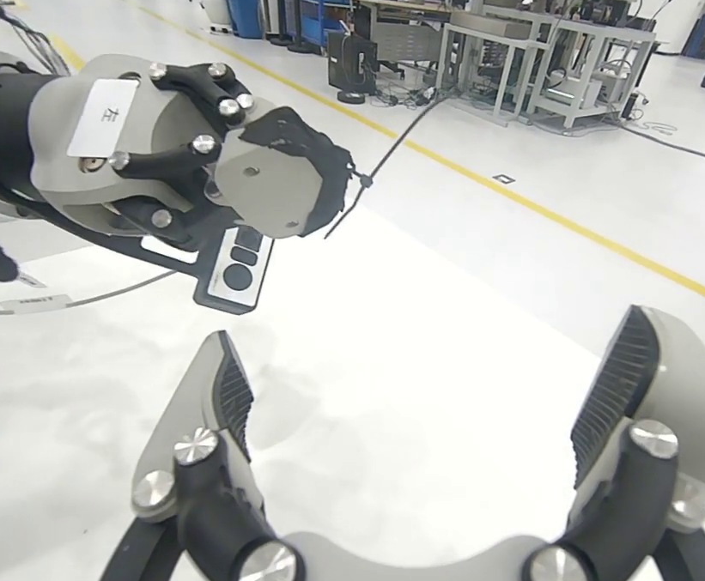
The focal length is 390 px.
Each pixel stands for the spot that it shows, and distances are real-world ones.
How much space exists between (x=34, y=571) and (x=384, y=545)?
0.194 meters

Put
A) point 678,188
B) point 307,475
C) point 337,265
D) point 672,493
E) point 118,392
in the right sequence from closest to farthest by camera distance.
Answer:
point 672,493 < point 307,475 < point 118,392 < point 337,265 < point 678,188

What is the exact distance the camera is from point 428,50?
12.468 ft

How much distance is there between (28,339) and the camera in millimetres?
375

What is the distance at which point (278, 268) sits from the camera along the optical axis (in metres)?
0.471

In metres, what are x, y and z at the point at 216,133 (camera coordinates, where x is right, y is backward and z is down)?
(-0.058, -0.187, -0.070)

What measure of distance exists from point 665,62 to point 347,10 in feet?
14.015

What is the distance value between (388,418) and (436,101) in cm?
401.9

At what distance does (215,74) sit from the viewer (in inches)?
7.16

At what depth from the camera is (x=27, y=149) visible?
0.597 ft

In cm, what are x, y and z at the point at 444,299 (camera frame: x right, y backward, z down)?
(11.3, -44.4, 1.1)

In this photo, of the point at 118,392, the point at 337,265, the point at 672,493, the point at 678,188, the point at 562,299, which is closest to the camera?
the point at 672,493

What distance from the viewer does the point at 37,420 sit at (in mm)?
315

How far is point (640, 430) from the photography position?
66 millimetres

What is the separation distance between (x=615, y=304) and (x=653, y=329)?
5.890ft

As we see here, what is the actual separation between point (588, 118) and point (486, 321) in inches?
168.10

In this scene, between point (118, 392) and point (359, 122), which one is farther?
point (359, 122)

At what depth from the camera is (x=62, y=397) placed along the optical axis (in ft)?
1.080

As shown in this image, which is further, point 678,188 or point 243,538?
point 678,188

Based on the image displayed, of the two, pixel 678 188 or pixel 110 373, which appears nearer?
pixel 110 373

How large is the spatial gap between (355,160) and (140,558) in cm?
266.2

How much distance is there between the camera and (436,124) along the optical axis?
3248 millimetres

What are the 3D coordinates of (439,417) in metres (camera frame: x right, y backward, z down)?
(0.076, -0.314, 0.109)
